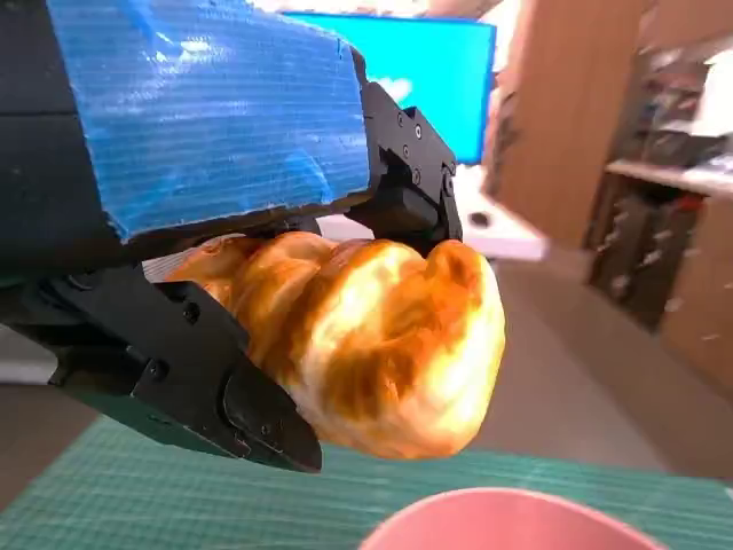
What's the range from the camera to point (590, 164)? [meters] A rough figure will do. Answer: 3.3 meters
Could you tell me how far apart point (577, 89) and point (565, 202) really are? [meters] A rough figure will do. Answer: 0.8 meters
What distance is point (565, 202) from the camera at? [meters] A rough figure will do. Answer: 3.4 meters
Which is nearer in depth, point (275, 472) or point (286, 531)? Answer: Point (286, 531)
